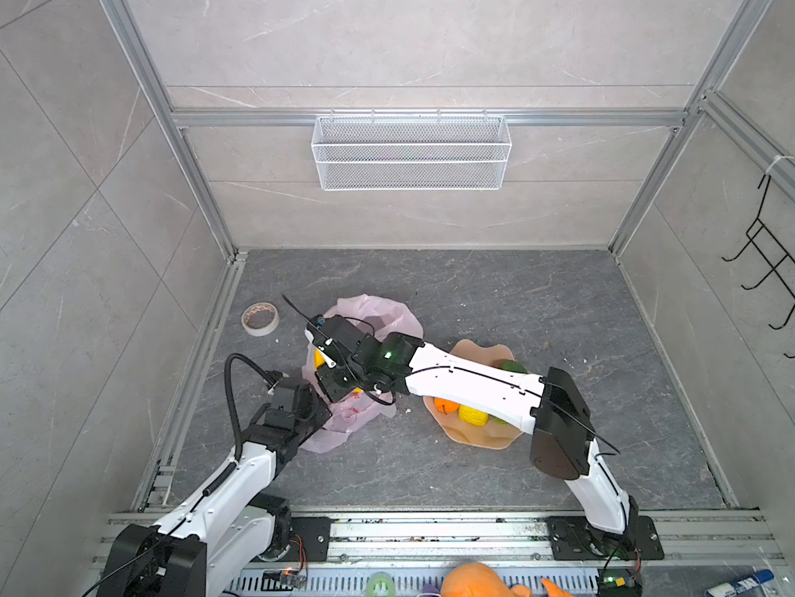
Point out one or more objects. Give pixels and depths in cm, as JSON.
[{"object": "white wire mesh basket", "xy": [354, 158], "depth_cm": 89.8}, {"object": "masking tape roll", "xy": [252, 307], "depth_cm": 107.3}]
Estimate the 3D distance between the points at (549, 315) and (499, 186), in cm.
37.1
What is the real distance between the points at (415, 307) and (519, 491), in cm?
49.7
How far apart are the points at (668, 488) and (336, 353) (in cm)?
72.8
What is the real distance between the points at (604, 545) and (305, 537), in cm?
51.4
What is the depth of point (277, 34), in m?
0.805
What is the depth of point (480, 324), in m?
1.060
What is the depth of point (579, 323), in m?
1.067
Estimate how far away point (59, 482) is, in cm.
66.3
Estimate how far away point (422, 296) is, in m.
1.118
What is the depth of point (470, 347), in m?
0.956
